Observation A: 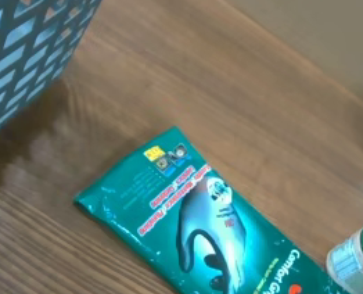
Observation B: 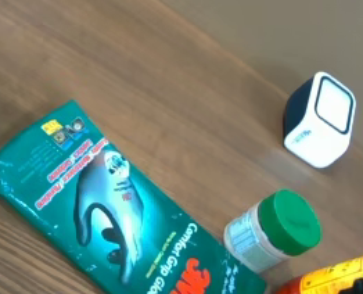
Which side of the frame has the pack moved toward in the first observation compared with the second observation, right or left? right
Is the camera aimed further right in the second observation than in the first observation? yes
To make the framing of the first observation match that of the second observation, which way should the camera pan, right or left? right
